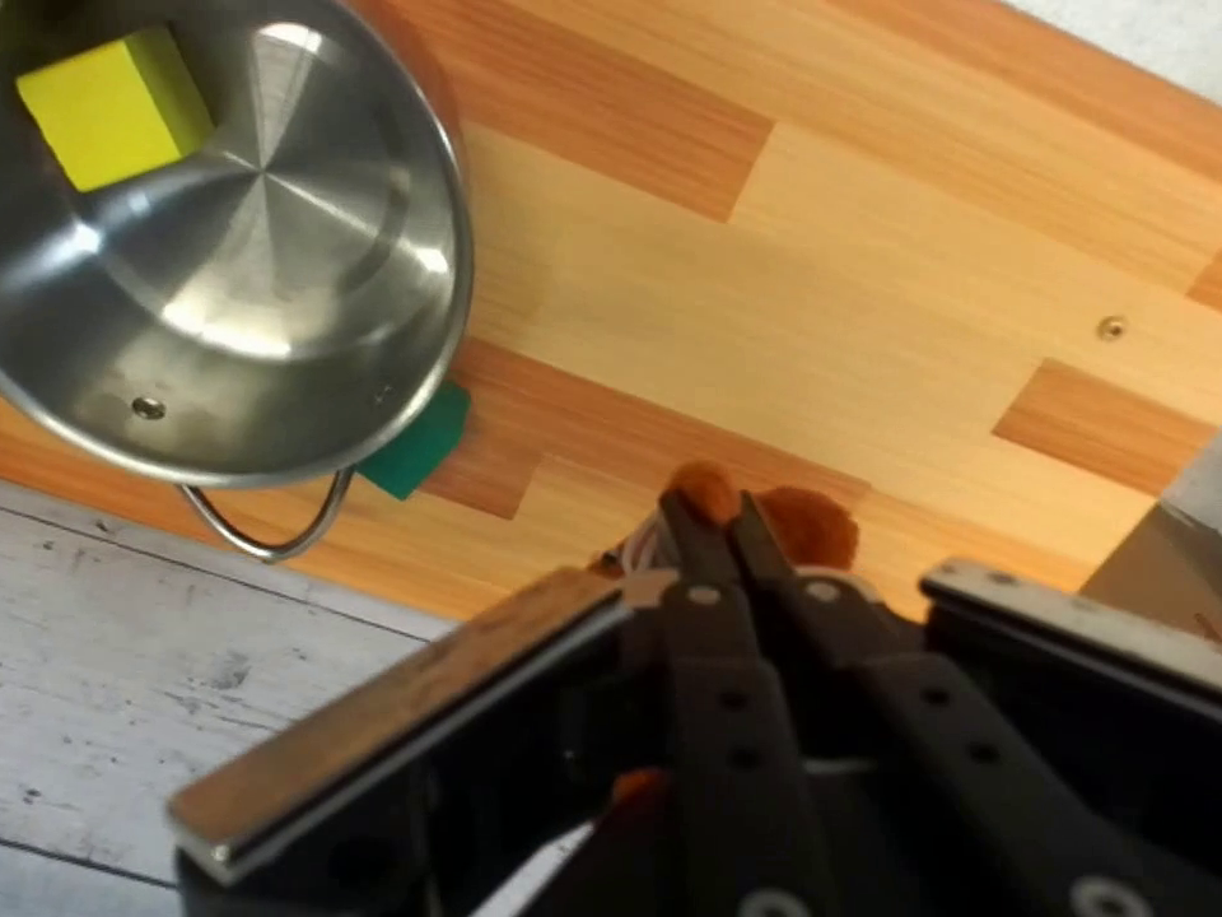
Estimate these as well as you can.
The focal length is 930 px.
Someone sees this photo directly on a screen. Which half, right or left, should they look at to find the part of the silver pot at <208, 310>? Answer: left
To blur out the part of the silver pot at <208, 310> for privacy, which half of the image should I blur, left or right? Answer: left
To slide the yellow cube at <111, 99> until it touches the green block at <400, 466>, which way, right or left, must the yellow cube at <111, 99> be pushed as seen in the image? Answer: right
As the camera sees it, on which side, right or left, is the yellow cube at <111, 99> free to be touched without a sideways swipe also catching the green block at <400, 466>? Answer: left
